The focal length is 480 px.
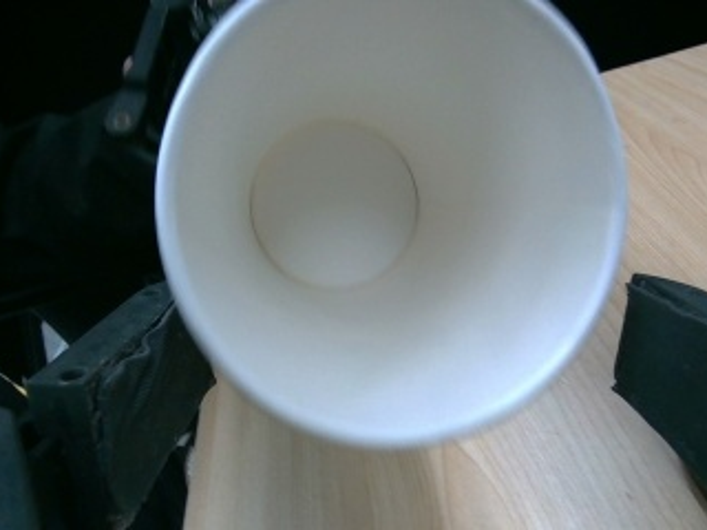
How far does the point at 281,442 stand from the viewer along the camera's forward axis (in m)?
0.239

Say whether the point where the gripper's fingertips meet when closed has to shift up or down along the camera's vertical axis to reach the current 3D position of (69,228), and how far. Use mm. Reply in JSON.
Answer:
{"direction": "up", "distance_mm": 34}

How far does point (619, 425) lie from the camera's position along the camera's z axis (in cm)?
20.5

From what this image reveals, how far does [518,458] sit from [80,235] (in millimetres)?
317

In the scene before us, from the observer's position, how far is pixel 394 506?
7.97 inches

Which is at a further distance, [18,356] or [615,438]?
[18,356]

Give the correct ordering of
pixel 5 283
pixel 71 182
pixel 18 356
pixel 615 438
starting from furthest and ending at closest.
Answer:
pixel 18 356 → pixel 5 283 → pixel 71 182 → pixel 615 438

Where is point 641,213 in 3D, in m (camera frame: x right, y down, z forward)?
(0.189, -0.034, 0.305)

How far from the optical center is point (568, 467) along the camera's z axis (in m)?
0.198

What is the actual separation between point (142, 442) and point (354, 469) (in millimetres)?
170

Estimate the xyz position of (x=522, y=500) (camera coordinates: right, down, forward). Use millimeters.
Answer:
(69, 96, 192)

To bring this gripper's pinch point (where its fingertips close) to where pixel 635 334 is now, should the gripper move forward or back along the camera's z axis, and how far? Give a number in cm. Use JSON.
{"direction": "back", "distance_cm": 3.6}

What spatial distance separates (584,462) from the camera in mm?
197

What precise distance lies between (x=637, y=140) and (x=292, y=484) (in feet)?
1.173

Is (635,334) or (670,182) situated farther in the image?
(670,182)

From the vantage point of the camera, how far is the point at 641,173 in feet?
1.107

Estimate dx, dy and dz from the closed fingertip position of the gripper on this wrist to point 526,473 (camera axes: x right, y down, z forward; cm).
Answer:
(6.0, 8.0, 8.8)

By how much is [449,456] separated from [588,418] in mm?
65

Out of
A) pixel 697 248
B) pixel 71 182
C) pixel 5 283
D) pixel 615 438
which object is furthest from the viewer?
pixel 5 283

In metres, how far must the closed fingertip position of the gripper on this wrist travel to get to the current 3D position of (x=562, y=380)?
0.154

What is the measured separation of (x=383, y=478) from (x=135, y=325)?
173mm

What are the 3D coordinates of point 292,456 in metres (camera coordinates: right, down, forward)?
(-0.029, 0.093, 0.233)

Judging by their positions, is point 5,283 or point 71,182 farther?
point 5,283

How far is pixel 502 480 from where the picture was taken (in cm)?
20.0

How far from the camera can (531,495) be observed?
192 millimetres

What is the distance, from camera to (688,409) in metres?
0.071
